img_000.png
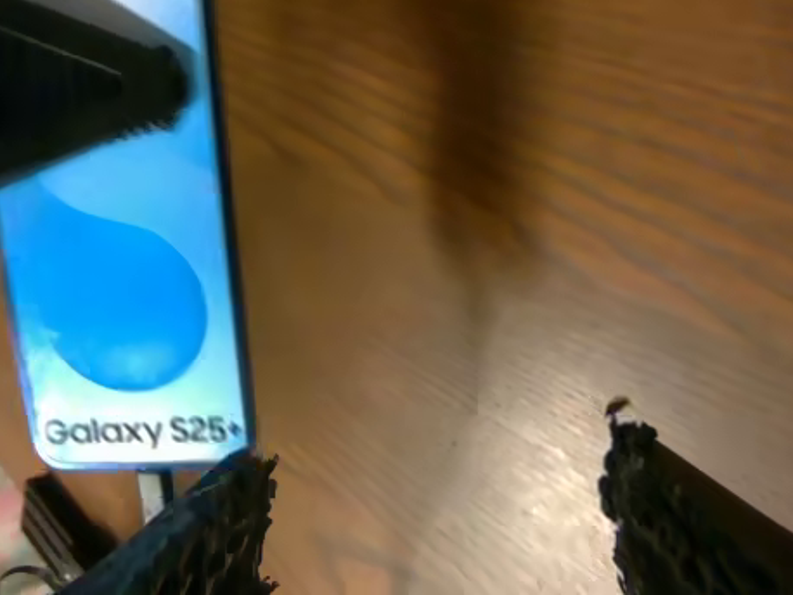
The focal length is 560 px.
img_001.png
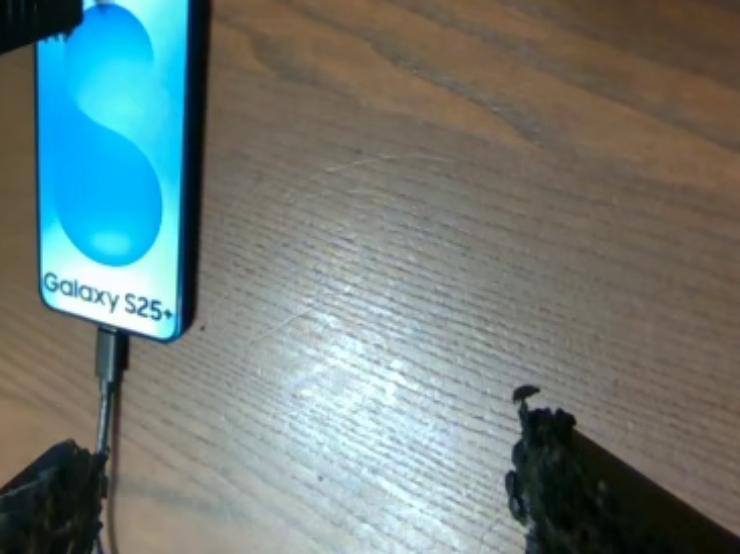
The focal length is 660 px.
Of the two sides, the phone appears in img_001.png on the left.
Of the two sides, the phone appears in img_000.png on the left.
